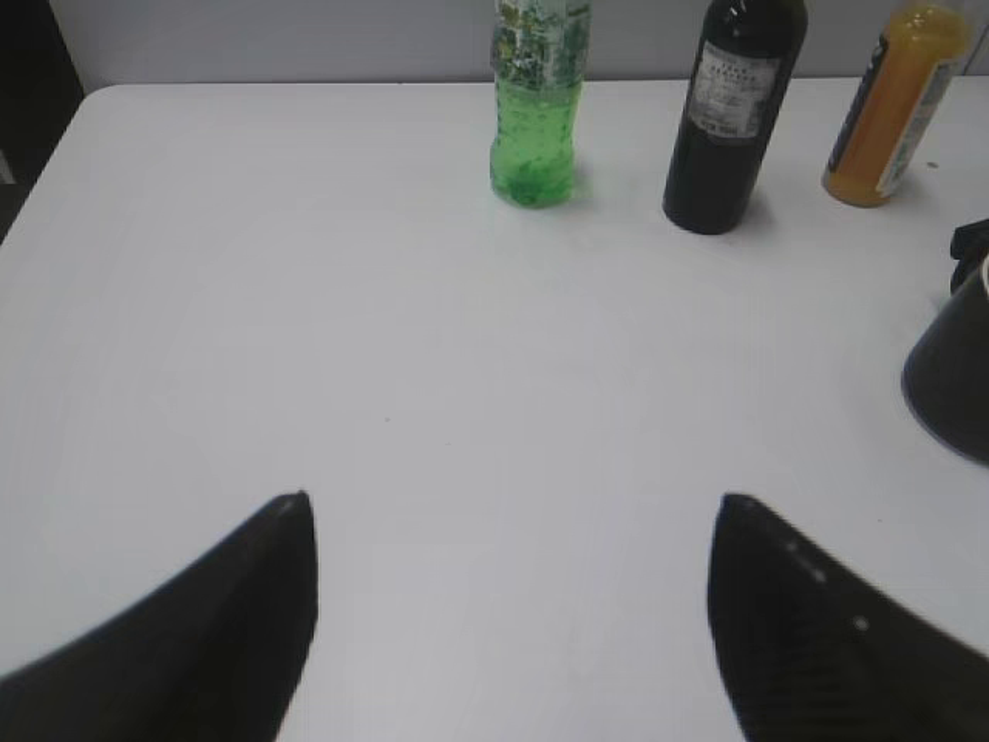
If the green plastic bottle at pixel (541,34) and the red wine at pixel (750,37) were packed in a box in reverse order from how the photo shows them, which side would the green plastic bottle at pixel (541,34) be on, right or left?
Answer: right
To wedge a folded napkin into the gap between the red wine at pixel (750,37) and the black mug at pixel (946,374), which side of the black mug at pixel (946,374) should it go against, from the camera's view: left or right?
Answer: left
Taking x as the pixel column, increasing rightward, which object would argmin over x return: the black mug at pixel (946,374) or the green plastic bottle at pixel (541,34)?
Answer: the green plastic bottle
